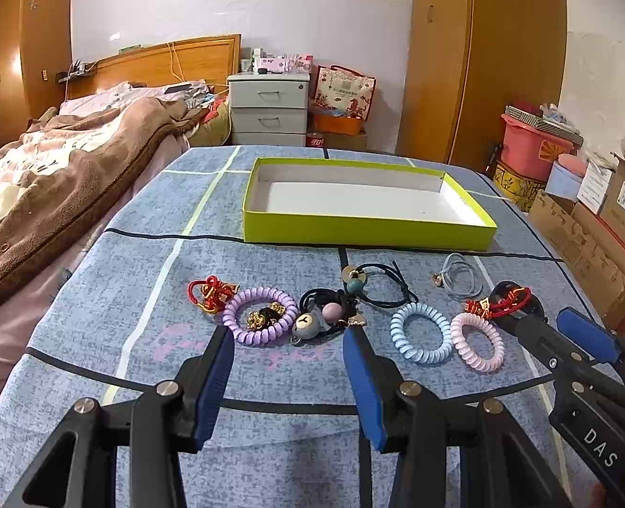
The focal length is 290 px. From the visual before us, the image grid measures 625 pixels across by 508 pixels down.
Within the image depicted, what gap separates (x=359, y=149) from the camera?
166.4 centimetres

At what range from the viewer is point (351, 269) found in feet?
0.814

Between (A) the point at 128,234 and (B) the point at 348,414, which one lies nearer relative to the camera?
(B) the point at 348,414

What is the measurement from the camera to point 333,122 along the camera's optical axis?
155.6 cm

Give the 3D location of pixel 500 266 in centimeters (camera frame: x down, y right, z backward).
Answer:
(1.3, 21.2, -27.7)

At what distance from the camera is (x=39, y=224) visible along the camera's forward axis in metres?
0.352

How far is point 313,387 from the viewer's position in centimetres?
16.0

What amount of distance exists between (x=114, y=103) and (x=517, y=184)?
80.29 inches

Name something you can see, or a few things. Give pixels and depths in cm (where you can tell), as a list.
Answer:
- blue cloth [292, 452]: 12.8 cm
- pink ball [332, 312]: 20.2 cm
- gold-and-black bead bracelet [264, 315]
- brown blanket [55, 177]: 50.4 cm
- teal bead [355, 286]: 22.6 cm
- red knotted cord charm [210, 293]

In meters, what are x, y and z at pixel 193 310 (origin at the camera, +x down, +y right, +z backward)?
(0.043, -0.089, -0.204)

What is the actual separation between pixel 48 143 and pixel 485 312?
1466mm

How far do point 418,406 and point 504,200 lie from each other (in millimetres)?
481

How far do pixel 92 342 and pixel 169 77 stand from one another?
1895 mm

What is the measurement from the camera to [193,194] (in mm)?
335

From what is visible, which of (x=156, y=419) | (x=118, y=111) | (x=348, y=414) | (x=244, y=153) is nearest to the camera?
(x=156, y=419)

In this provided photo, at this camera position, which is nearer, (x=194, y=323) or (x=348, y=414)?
(x=348, y=414)

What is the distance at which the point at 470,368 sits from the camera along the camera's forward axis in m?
0.179

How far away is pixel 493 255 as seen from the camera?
29.1 cm
